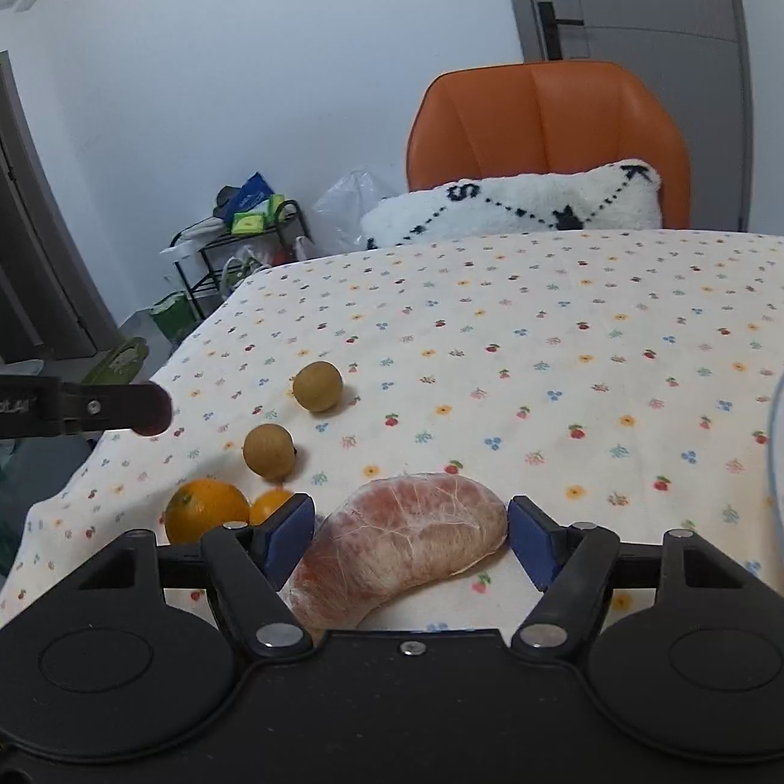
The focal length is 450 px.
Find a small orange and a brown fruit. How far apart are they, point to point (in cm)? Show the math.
Small orange: at (200, 505), depth ≈ 16.4 cm
Brown fruit: at (267, 447), depth ≈ 20.1 cm
Offset across the image ≈ 2.7 cm
Depth offset = 20.1 − 16.4 = 3.7 cm
Straight-line distance = √(offset across the image² + depth offset²) = √(2.7² + 3.7²) = 4.6 cm
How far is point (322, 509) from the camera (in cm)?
19.1
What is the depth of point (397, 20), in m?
1.209
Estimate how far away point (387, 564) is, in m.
0.137
